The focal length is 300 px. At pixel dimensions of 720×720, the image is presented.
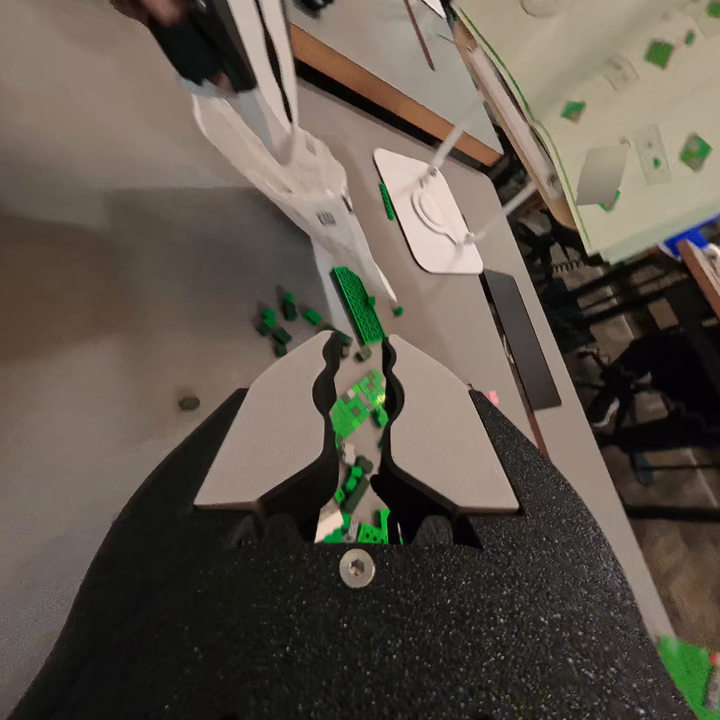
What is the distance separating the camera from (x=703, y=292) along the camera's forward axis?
3.819ft

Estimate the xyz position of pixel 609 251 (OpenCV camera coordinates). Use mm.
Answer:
(278, -121, 336)

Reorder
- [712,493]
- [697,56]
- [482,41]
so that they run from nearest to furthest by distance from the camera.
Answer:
[697,56]
[482,41]
[712,493]

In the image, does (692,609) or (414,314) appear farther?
(692,609)

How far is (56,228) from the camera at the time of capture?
0.222m

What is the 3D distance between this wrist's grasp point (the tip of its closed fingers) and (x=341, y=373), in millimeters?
166

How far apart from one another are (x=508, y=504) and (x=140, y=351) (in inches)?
9.97

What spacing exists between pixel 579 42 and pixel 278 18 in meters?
0.316

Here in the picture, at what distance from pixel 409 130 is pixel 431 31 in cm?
33.9

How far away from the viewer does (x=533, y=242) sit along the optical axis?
2100 millimetres

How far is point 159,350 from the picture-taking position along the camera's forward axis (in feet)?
0.754

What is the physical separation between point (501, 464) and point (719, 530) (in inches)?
159.28

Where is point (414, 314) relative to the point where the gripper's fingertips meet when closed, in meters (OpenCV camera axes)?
(0.072, -0.049, 0.252)

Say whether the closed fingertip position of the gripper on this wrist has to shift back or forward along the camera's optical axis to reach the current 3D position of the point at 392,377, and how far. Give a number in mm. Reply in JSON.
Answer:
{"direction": "back", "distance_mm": 44}

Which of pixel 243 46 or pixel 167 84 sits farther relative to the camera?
pixel 167 84

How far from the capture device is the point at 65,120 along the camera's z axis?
9.85 inches

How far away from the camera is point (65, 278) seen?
214mm

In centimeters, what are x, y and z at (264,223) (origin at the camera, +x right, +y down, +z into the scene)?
(-10.1, -14.5, 32.1)

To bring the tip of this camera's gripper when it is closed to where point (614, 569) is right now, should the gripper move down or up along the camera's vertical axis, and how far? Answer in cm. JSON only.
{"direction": "down", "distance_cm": 4.7}

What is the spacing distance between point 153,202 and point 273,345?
0.532ft

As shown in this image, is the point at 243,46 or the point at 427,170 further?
the point at 427,170

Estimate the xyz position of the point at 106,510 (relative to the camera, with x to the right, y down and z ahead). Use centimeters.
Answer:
(-15.5, 9.2, 18.5)

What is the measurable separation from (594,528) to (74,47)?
493mm

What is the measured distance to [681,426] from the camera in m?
1.375

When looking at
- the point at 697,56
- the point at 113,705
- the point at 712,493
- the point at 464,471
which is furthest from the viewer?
the point at 712,493

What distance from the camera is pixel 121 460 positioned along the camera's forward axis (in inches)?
7.74

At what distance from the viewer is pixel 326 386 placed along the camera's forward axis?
99 mm
